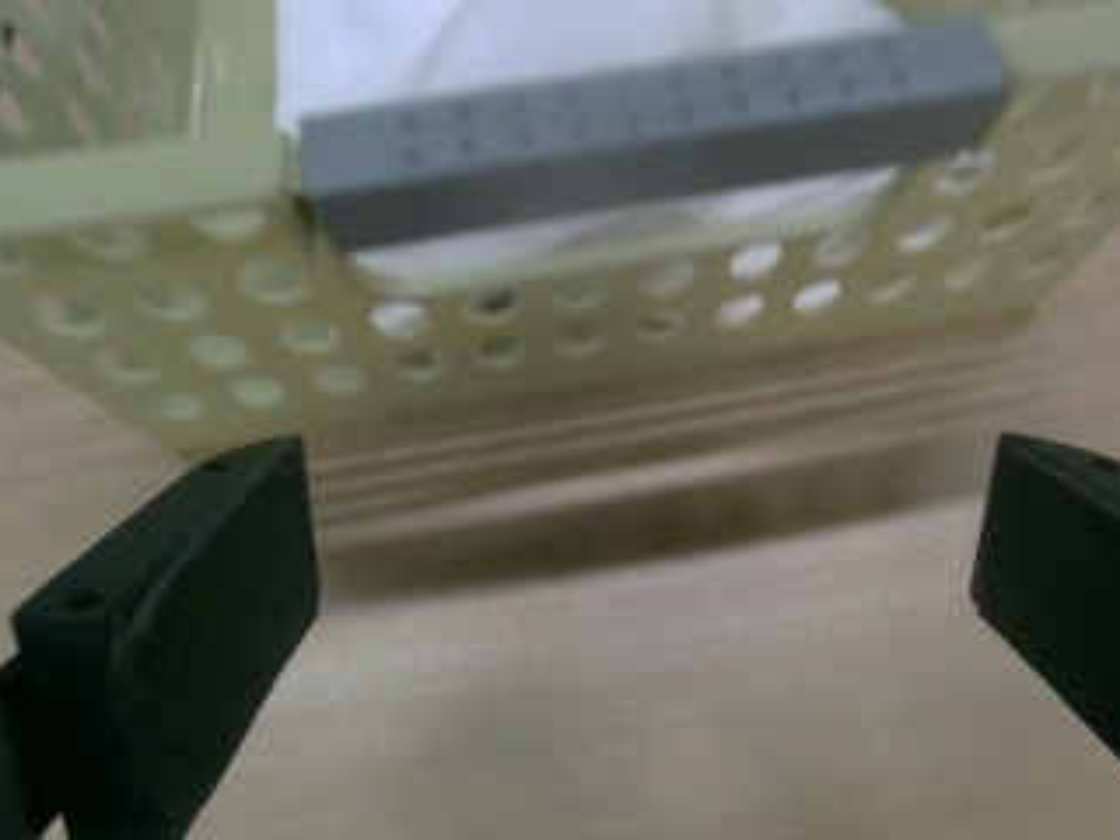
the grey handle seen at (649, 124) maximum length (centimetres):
7.9
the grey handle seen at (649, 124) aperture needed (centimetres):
1.4
